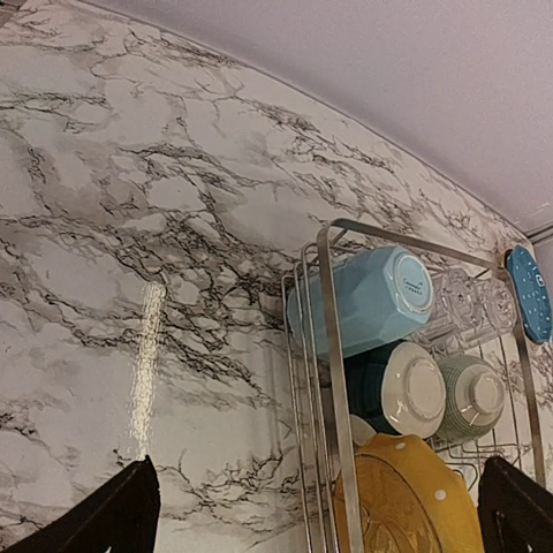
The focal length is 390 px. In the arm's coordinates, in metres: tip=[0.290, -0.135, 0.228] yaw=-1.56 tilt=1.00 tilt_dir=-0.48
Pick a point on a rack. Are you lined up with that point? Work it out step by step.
Rack: at (325, 452)
Spot straight below the gripper: (147, 449)
Offset right in the image: about 0.160 m
Offset up in the image: about 0.002 m
Image right, in the arm's axes = (cos(yaw), sin(yaw)) = (cos(-1.56), sin(-1.56)) = (0.011, -1.000)
Image up, in the arm's axes = (-sin(yaw), cos(yaw)) = (1.000, 0.011)
Move = offset right * image right + offset up * image up = 0.160 * (0.011, -1.000) + 0.002 * (1.000, 0.011) = (0.004, -0.160) m
Target = tip + move = (0.290, -0.135) + (0.004, -0.160) = (0.294, -0.295) m
Distance to move = sqrt(0.004^2 + (-0.160)^2) = 0.160 m
Lined up (within 0.02 m)? 0.160 >= 0.02, so no
